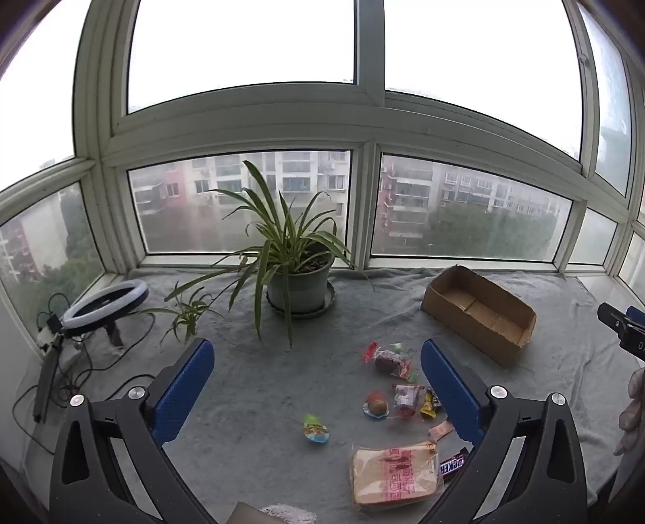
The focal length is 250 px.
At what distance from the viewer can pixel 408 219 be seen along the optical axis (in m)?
0.616

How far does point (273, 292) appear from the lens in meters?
0.480

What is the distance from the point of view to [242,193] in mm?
582

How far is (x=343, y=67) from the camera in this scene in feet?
1.294

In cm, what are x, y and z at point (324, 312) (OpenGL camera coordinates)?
(1.5, -9.3, -51.1)

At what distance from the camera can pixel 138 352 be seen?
380 mm

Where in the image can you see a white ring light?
[107, 302]

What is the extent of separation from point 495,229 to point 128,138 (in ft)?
3.464

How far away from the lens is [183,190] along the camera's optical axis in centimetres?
56.9

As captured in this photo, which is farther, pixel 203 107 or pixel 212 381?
pixel 203 107

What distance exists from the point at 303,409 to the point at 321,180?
0.480 m

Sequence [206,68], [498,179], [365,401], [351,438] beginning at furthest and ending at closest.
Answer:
[498,179], [206,68], [365,401], [351,438]

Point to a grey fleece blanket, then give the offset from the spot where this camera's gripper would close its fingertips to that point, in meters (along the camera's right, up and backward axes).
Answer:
(250,387), offset (-0.107, -0.155, -0.223)

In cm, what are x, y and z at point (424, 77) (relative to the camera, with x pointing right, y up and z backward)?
(25.5, 45.4, -41.9)

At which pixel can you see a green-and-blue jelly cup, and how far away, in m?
[315,429], 0.281 m

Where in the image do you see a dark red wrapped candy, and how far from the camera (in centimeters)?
(407, 398), 30.7 centimeters

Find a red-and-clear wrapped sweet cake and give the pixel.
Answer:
[390,359]

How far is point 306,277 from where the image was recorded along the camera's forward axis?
43.5 centimetres

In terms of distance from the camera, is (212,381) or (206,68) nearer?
(212,381)

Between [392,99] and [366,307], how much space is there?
0.471 metres

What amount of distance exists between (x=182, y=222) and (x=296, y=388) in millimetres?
540

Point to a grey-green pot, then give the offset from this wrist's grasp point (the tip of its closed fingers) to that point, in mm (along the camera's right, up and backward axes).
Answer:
(298, 277), offset (-33, 18, -303)

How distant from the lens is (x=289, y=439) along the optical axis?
28.3 cm
